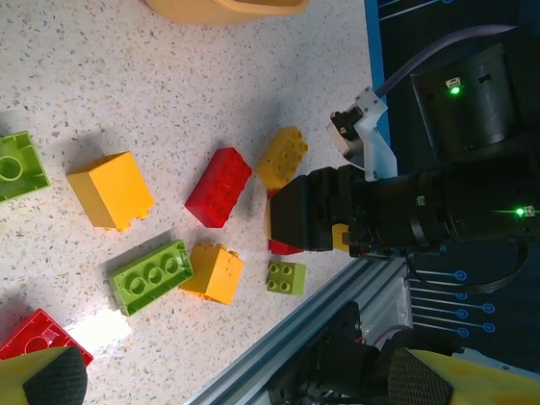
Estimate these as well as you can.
- Suppose the camera faces due south. Is the yellow lego at (x=112, y=189) on the east or west side of the red lego at (x=220, y=186)? Return JSON.
- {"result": "east"}
- Is the yellow lego at (x=112, y=189)'s pixel column index in the image higher than the red lego at (x=220, y=186)'s? Return JSON.
- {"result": "no"}
